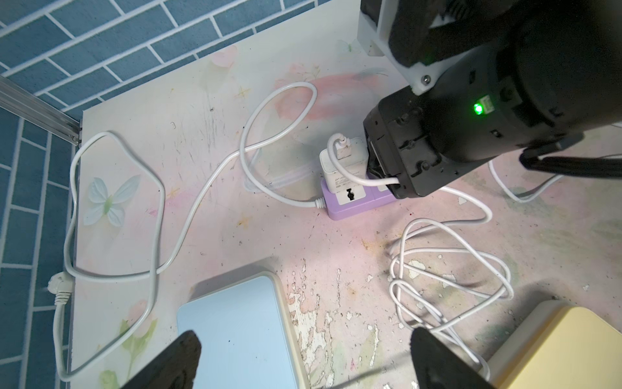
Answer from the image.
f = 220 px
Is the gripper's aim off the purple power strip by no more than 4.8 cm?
no
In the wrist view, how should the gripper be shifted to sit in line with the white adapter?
4.8 cm to the right and 3.4 cm up in the end effector's frame.
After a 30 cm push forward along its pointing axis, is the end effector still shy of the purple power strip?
no
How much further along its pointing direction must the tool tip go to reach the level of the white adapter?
14.8 cm from the fingertips.
